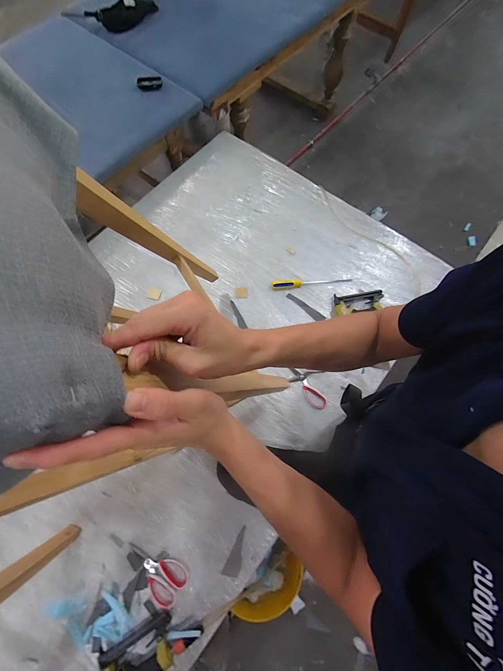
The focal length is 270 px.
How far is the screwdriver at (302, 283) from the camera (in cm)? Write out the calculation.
Edges: (271, 284), (350, 281)
Real size parallel to the image plane ≈ 30.1 cm
Size in the image = √((350 − 271)² + (284 − 281)²) = 79 px
Distance = focal length × real size ÷ size in the image = 270 × 30.1 ÷ 79 = 102.9 cm
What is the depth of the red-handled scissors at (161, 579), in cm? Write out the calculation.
Edges: (127, 558), (187, 580)
Real size parallel to the image plane ≈ 17.3 cm
Size in the image = √((187 − 127)² + (580 − 558)²) = 64 px
Distance = focal length × real size ÷ size in the image = 270 × 17.3 ÷ 64 = 73.0 cm
